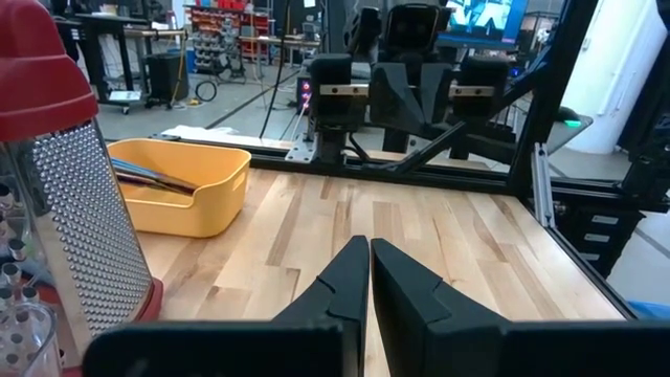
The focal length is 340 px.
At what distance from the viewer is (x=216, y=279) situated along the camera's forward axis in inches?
14.48

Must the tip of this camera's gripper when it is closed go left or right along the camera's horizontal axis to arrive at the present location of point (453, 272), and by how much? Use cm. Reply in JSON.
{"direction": "right", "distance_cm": 13.2}

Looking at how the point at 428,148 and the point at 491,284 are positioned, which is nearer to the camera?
the point at 491,284

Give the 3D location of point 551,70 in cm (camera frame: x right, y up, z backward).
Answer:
(33.9, 19.3, -53.5)

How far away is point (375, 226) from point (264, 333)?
0.466m

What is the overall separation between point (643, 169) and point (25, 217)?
0.845 metres

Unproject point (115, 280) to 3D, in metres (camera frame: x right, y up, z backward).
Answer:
(-0.170, -0.067, -0.257)

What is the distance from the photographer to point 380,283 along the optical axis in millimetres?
91

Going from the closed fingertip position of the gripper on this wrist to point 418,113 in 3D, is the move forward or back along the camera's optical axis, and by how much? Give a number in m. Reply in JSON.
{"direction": "forward", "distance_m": 0.167}

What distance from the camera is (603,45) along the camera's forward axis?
10.604ft

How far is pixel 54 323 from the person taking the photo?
220 mm

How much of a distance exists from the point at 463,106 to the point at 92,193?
0.326 metres

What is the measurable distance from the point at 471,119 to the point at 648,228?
2.868 m

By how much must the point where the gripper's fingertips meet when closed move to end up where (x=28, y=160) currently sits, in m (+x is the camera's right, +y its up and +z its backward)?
(-0.182, 0.036, -0.077)

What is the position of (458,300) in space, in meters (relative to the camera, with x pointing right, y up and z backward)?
(0.023, -0.021, -0.066)

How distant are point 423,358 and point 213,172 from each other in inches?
19.47

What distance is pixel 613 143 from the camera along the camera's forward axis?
138.37 inches

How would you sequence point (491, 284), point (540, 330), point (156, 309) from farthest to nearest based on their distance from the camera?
point (491, 284), point (156, 309), point (540, 330)

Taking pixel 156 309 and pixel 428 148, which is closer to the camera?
pixel 156 309

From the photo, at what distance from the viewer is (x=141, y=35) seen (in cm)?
350.8

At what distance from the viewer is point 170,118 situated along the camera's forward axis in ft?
11.227

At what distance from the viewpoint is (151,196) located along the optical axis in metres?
0.455

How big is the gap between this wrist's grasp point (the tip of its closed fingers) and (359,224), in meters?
0.389

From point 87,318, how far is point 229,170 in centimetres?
29.5

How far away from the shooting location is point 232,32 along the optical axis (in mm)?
4387

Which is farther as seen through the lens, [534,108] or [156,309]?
[534,108]

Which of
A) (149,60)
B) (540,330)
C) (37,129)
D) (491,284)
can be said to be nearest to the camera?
(540,330)
